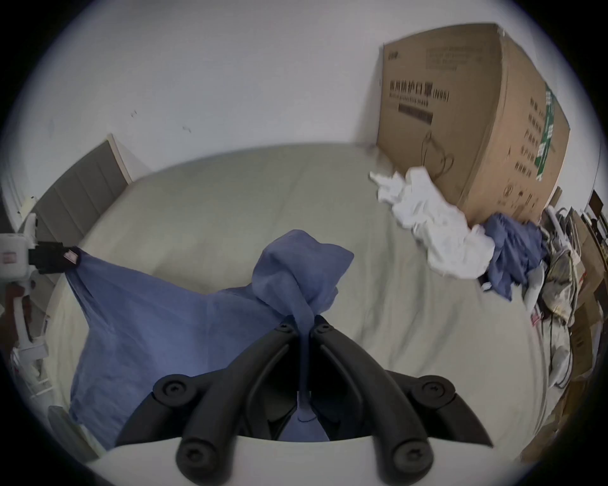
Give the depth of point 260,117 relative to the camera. The range from the camera to point 260,117 is 66.2 cm.
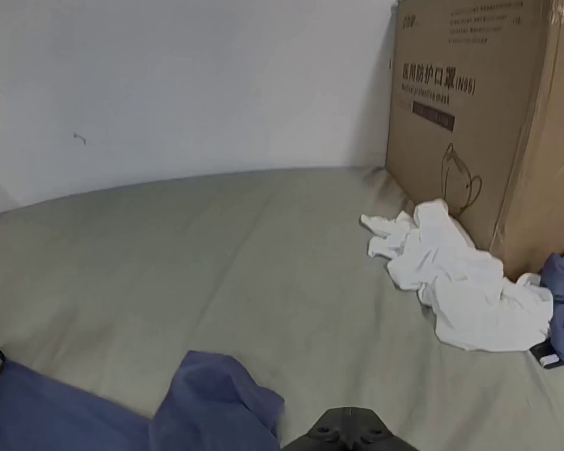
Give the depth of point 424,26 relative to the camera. The range from the camera to point 424,26 is 60.4 cm.
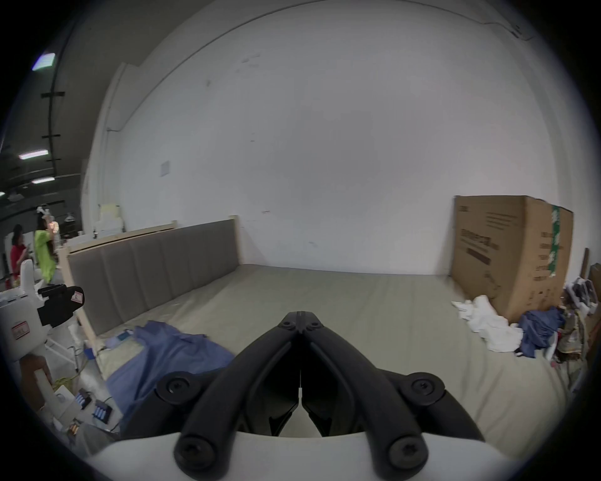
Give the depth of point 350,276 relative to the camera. The range from the camera to point 350,276 is 101.0 cm.
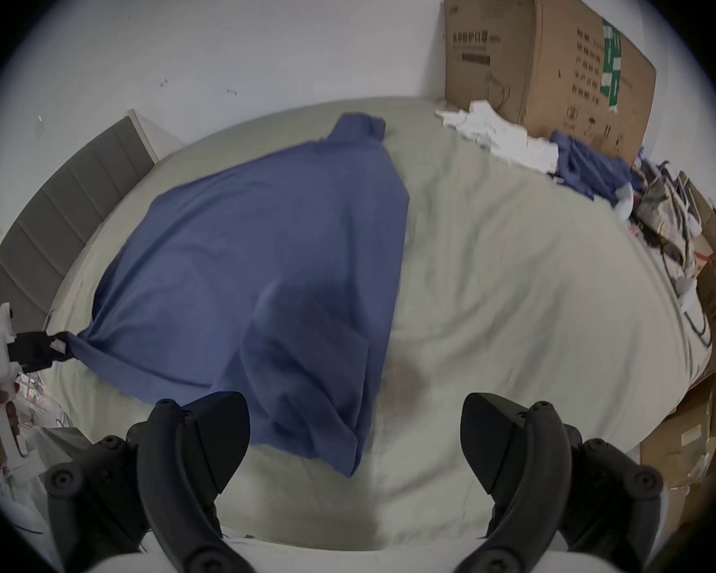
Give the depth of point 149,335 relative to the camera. The range from the camera to point 149,335 is 20.5 cm.
